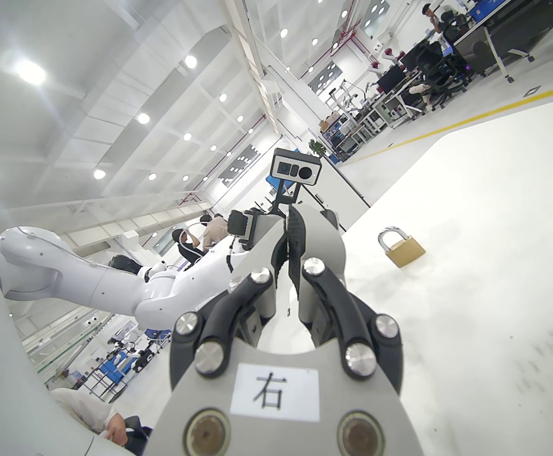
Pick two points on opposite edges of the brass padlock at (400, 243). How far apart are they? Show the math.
Physical span ≈ 4.2 cm
Opposite edges: (388, 256), (409, 235)
Span in the image = sqrt((409 - 388)^2 + (256 - 235)^2) = 30 px
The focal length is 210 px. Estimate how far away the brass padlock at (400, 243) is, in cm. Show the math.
Depth = focal length * physical span / span in the image = 210 * 4.2 / 30 = 29.4 cm
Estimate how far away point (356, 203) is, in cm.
223.4
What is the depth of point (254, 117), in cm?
605.0
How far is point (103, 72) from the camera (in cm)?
227.9
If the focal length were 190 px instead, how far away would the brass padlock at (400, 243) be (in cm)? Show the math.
Depth = focal length * physical span / span in the image = 190 * 4.2 / 30 = 26.6 cm
